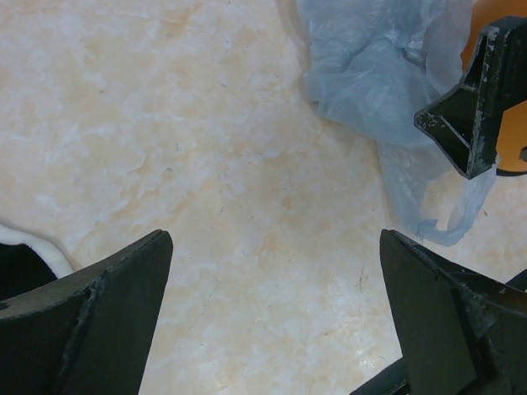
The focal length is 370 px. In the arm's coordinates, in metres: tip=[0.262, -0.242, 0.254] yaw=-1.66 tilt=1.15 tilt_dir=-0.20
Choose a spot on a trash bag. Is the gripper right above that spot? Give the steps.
Trash bag: at (388, 35)
Where the gripper would land: (219, 272)
Gap right in the image ≈ 0.169 m
Gap up in the image ≈ 0.254 m
Image right, in the arm's axes = (cos(yaw), sin(yaw)) = (cos(-1.66), sin(-1.66)) = (-0.089, -0.996)
Image up, in the arm's axes = (-sin(yaw), cos(yaw)) = (0.996, -0.089)
Move = gap right * image right + gap up * image up = 0.169 * (-0.089, -0.996) + 0.254 * (0.996, -0.089) = (0.238, -0.191) m
Goal = tip + move = (0.262, -0.242) + (0.238, -0.191) = (0.500, -0.433) m
Distance to move = sqrt(0.238^2 + (-0.191)^2) = 0.305 m
Lined up (within 0.02 m)? 0.305 >= 0.02, so no
